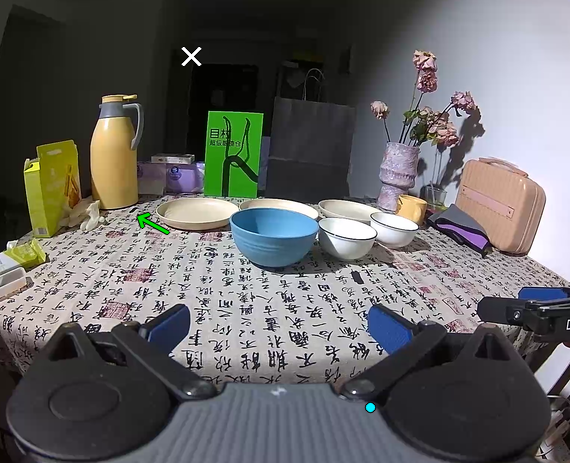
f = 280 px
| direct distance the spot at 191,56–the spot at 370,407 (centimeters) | 520 |
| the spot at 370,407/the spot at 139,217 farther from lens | spot at 139,217 |
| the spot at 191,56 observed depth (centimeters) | 393 |
